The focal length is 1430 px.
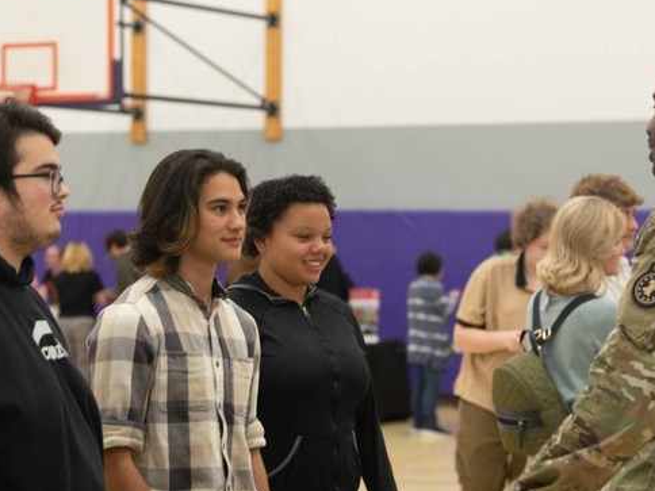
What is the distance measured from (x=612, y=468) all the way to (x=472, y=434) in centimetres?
342

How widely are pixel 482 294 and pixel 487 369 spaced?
1.13 ft

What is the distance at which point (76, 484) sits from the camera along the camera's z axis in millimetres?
2527

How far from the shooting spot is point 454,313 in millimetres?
14602

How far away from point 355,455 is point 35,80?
470 inches

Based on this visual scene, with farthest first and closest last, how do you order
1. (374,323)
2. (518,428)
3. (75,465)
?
(374,323) → (518,428) → (75,465)

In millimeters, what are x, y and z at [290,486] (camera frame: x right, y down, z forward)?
(-94, 610, 3632)

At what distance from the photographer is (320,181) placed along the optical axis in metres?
3.98

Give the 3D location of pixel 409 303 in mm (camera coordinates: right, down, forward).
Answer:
(757, 538, 13252)

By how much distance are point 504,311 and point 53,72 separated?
32.4ft

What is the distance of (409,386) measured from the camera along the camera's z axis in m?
14.4

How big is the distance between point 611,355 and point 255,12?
13.9 meters

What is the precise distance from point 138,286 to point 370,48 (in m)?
12.4

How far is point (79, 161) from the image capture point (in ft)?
56.9

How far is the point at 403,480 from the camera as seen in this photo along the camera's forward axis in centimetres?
1041

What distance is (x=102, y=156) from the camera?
17.2m

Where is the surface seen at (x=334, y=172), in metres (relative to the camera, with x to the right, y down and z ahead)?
(0.08, -0.81, 15.83)

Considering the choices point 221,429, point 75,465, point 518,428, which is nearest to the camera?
point 75,465

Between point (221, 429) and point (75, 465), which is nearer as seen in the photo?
point (75, 465)

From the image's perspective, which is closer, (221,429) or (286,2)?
(221,429)

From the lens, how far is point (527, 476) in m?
2.70

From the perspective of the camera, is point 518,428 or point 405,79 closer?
point 518,428

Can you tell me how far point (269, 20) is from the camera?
15964 mm
